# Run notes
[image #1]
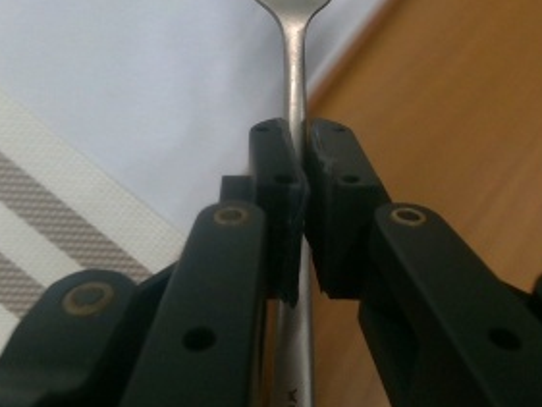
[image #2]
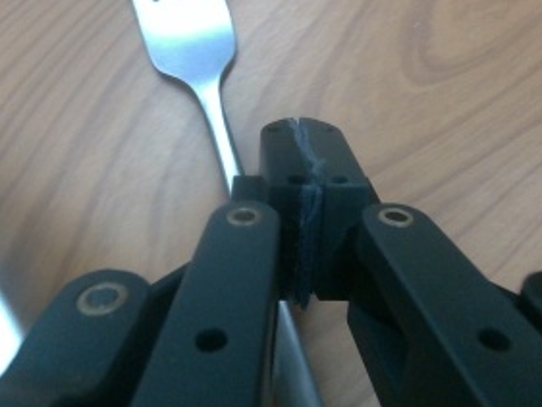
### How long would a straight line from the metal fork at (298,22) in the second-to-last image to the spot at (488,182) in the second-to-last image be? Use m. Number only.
0.082

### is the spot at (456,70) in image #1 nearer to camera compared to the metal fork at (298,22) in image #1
no

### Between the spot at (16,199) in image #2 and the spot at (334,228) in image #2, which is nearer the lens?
spot at (334,228) in image #2

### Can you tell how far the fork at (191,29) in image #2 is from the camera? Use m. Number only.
0.110

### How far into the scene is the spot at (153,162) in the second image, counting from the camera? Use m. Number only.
0.108

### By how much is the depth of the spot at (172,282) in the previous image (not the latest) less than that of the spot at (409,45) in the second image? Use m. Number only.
0.057

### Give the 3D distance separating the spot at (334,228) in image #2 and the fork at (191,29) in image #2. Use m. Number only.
0.067

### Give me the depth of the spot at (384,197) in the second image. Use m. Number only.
0.115

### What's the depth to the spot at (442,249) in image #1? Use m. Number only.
0.068

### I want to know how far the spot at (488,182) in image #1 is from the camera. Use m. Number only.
0.138

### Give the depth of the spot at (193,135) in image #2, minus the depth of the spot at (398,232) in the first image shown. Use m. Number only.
0.038

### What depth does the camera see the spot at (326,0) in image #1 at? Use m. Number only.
0.111

